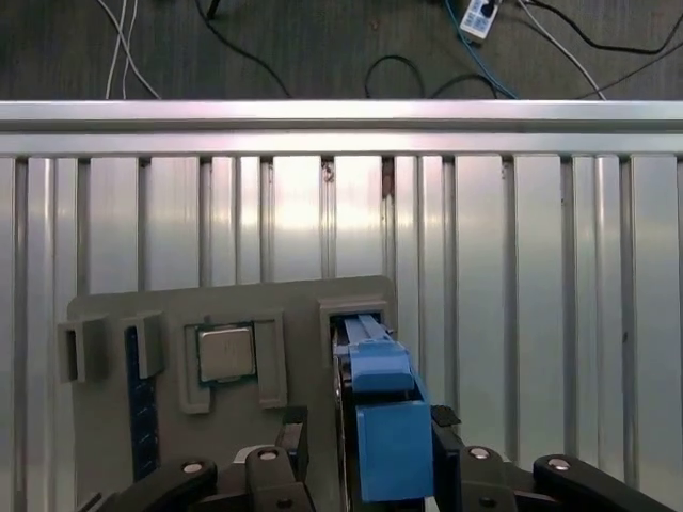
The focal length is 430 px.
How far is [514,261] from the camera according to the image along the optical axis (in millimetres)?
281

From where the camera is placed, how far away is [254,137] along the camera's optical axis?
0.28 metres

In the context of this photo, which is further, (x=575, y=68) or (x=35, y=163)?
(x=575, y=68)

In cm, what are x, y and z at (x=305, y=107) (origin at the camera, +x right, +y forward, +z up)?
(-2.2, 27.7, 10.1)

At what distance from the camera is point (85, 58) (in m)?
1.12

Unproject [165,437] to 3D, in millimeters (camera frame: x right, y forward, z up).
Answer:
(-108, 263, -111)

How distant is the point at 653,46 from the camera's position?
1.16 metres

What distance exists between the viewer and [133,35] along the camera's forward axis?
3.677 ft

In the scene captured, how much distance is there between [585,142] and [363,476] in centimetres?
26.7

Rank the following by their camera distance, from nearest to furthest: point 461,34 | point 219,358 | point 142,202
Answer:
point 219,358 < point 142,202 < point 461,34

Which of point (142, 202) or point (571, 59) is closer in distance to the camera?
point (142, 202)

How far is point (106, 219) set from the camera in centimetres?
27.5

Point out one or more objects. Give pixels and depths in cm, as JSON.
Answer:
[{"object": "small flat chip", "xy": [225, 353], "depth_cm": 25.5}, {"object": "slatted metal table", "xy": [513, 266], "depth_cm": 28.2}]

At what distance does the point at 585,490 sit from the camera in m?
0.10

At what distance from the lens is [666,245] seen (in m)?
0.28

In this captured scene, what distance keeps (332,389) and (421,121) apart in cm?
18.4

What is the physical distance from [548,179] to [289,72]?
0.99 m

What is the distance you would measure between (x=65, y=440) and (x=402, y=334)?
22.9cm
